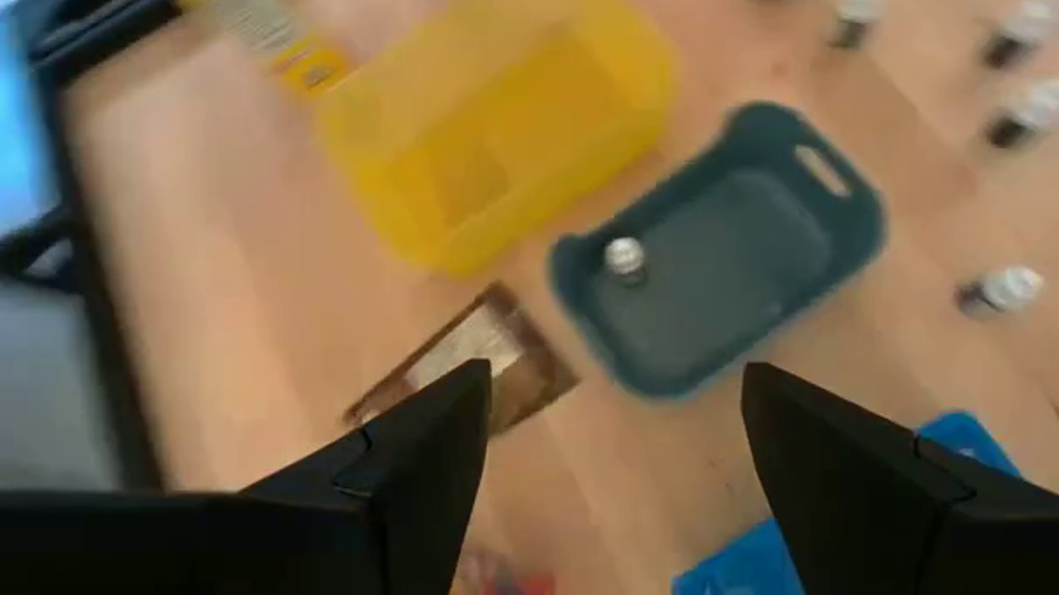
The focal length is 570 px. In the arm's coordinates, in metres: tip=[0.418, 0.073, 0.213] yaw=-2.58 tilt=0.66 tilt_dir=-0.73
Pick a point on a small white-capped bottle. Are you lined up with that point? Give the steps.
Small white-capped bottle: at (1002, 292)
Where the gripper would land, going straight down: (666, 428)
Gap right in the picture: about 0.166 m
Gap up in the picture: about 0.061 m
Picture right, in the arm's axes = (cos(yaw), sin(yaw)) = (cos(-2.58), sin(-2.58)) = (-0.846, -0.533)
Picture up, in the arm's axes = (-sin(yaw), cos(yaw)) = (0.533, -0.846)
Move = gap right * picture right + gap up * picture up = 0.166 * (-0.846, -0.533) + 0.061 * (0.533, -0.846) = (-0.108, -0.140) m
Goal = tip + move = (0.418, 0.073) + (-0.108, -0.140) = (0.310, -0.067) m
Distance to move = sqrt((-0.108)^2 + (-0.140)^2) = 0.177 m
Lined up (within 0.02 m)? 0.177 >= 0.02, so no
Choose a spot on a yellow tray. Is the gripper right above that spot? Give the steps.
Yellow tray: at (498, 114)
Where the gripper would land, going straight down: (666, 428)
Gap right in the picture: about -0.102 m
Gap up in the picture: about 0.207 m
Picture right, in the arm's axes = (cos(yaw), sin(yaw)) = (cos(-2.58), sin(-2.58)) = (-0.846, -0.533)
Picture up, in the arm's axes = (-sin(yaw), cos(yaw)) = (0.533, -0.846)
Move = gap right * picture right + gap up * picture up = -0.102 * (-0.846, -0.533) + 0.207 * (0.533, -0.846) = (0.197, -0.121) m
Goal = tip + move = (0.418, 0.073) + (0.197, -0.121) = (0.615, -0.048) m
Distance to move = sqrt(0.197^2 + (-0.121)^2) = 0.231 m
Lined up (within 0.02 m)? 0.231 >= 0.02, so no
